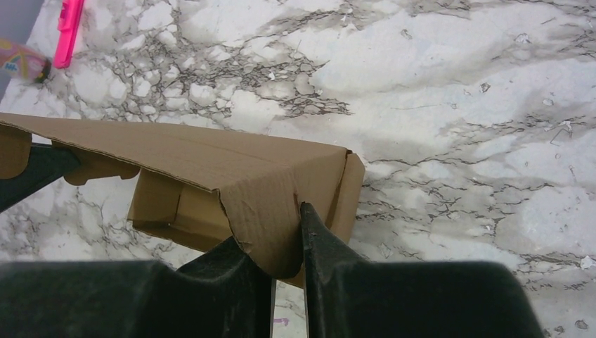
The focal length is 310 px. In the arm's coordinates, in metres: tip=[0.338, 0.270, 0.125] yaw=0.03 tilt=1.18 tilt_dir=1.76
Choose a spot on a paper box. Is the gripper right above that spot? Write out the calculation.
Paper box: pixel (226, 183)
Going straight down, the gripper lands at: (289, 209)
Gap right in the image ~ 0.008 m (measured parallel to the ground, though from here the point appears left of the landing spot)
Gap up in the image ~ -0.001 m
Image right, in the arm's axes = (cos(yaw), sin(yaw)) = (cos(0.03), sin(0.03)) = (1.000, 0.030)
Image up, in the arm's axes = (-sin(yaw), cos(yaw)) = (-0.030, 1.000)
Move = gap right * image right + gap up * image up = 0.008 * (1.000, 0.030) + (-0.001) * (-0.030, 1.000) = (0.008, -0.001) m
Target = tip + move = (0.338, 0.270) + (0.008, -0.001) = (0.346, 0.269) m
Length of the move = sqrt(0.008**2 + (-0.001)**2) = 0.008 m
Lined up (within 0.02 m)? 0.008 < 0.02, so yes
